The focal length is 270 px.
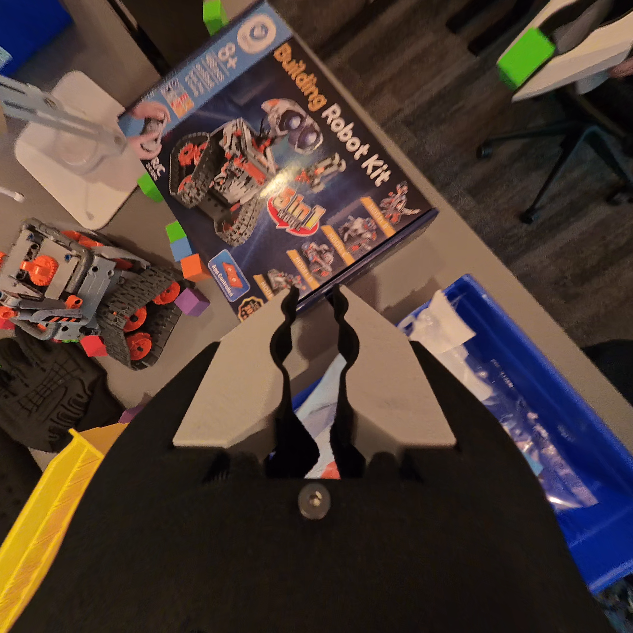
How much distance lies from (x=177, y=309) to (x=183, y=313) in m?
0.034

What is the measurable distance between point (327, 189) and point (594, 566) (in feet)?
1.176

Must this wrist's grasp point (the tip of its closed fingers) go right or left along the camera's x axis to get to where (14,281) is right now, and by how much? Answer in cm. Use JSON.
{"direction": "left", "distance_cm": 29.1}

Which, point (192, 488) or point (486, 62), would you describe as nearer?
point (192, 488)

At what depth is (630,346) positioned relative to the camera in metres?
0.329

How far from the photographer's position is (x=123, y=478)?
0.056m

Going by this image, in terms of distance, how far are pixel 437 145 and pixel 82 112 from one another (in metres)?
1.503

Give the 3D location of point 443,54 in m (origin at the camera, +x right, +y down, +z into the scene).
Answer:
(0.678, -1.396, 1.414)

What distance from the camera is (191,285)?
0.346 m

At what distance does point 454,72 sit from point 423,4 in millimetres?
453

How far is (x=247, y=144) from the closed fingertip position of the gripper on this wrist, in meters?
0.231

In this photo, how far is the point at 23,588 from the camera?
0.288 metres

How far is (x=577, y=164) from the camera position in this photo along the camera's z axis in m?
1.259

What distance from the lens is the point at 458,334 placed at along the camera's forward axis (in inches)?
7.64

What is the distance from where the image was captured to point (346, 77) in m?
1.499

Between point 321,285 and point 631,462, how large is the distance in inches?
10.11

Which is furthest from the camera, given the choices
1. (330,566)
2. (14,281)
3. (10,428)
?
(10,428)

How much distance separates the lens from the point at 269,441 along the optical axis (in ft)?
0.234

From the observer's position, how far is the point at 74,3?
42.5 cm

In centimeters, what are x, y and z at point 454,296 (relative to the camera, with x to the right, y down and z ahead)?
(11.8, -1.7, 22.8)

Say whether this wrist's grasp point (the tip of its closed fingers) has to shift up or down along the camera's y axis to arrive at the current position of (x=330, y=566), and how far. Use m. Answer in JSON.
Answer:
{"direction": "down", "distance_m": 0.055}

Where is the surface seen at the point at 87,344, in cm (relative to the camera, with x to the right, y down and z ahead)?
(-29.0, 3.6, 33.7)

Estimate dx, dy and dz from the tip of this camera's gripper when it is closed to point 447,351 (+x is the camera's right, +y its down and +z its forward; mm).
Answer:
(96, 41, 42)

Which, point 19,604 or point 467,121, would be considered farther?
point 467,121

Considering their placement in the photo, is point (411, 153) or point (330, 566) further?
point (411, 153)

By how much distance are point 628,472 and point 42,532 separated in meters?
0.510

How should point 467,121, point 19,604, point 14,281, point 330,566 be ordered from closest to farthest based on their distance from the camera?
point 330,566
point 14,281
point 19,604
point 467,121
